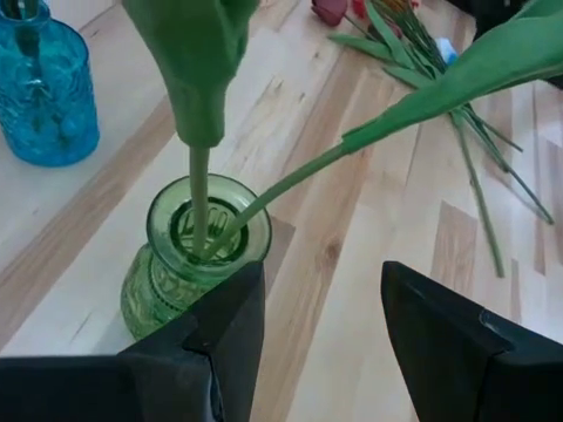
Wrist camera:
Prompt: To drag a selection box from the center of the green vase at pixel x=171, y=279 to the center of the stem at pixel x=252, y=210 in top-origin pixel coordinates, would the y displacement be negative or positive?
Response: negative

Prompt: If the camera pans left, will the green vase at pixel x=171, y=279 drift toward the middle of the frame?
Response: yes

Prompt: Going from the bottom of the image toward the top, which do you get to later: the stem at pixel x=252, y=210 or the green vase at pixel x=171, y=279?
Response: the stem

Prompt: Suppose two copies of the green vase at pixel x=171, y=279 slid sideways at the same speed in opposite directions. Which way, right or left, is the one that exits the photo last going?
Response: right

